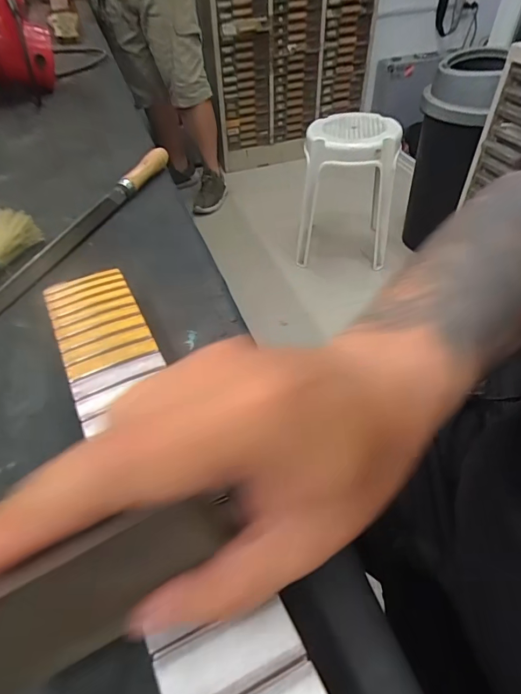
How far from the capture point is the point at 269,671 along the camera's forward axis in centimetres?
12.6

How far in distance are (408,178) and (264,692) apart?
238.6cm

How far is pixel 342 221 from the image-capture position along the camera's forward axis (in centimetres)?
187.7

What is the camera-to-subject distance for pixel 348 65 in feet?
7.590

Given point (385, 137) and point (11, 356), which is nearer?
point (11, 356)

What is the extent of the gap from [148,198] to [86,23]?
1.221 metres

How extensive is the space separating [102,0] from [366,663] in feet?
8.038

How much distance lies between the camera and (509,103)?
3.674 feet

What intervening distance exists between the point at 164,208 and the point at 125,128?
260mm

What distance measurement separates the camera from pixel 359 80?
2.420m

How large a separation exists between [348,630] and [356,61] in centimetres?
272.1

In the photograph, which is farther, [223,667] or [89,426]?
[89,426]

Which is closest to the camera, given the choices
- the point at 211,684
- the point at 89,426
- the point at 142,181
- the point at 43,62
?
the point at 211,684

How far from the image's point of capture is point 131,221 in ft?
1.372

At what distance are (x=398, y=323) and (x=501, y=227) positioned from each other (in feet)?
0.330

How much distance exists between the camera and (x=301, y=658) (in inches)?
5.09

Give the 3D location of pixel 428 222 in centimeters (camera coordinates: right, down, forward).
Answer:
(75.8, -54.6, 195.0)

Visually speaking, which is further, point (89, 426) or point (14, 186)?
point (14, 186)

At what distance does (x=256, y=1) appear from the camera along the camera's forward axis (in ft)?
6.925

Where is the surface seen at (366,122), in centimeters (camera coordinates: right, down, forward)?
(36.6, -76.2, 153.6)

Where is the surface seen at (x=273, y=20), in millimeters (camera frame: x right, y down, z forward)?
(56, -1545, 2180)

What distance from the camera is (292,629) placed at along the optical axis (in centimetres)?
13.6

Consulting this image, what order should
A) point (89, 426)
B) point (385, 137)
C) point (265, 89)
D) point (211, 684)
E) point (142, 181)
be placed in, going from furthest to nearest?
point (265, 89)
point (385, 137)
point (142, 181)
point (89, 426)
point (211, 684)
